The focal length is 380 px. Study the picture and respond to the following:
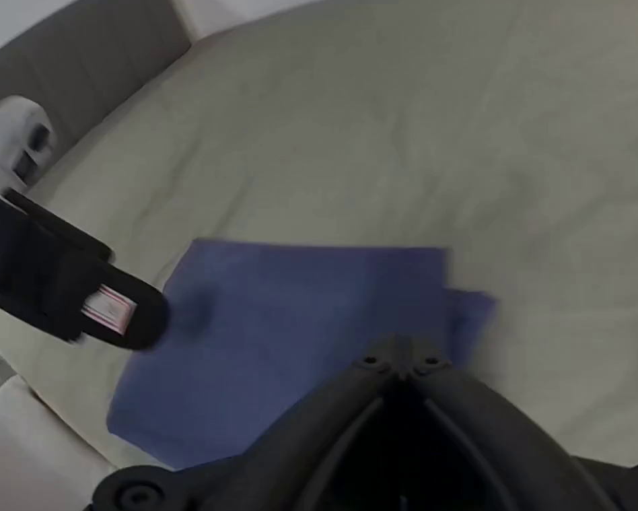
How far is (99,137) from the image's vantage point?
0.847 metres

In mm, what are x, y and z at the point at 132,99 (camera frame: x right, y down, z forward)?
(-569, -423, 997)

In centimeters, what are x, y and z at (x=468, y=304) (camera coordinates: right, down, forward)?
(8.3, 3.0, 20.5)

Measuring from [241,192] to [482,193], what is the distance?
0.827ft

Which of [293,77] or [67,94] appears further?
[67,94]

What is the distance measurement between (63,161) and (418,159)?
936 mm

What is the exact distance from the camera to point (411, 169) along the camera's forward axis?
1.086 ft

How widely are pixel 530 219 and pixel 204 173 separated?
383 mm

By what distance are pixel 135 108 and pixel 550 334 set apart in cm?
100.7

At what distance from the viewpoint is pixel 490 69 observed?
1.300ft

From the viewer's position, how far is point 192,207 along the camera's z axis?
43.0cm

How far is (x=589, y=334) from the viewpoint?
0.184 meters

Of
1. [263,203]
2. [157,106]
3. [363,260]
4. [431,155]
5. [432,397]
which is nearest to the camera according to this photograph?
[432,397]

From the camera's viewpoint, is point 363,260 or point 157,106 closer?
point 363,260

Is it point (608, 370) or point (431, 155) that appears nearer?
point (608, 370)

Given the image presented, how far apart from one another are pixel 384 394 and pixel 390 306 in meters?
0.120

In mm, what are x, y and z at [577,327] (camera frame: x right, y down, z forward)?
(148, 50, 190)

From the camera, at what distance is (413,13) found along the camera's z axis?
2.065 feet

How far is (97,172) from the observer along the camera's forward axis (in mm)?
659

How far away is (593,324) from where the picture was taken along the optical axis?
0.186m

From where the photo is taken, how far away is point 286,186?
387 millimetres

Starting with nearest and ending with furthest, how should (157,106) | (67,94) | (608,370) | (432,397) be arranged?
(432,397) < (608,370) < (157,106) < (67,94)

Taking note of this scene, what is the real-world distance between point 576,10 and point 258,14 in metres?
1.055
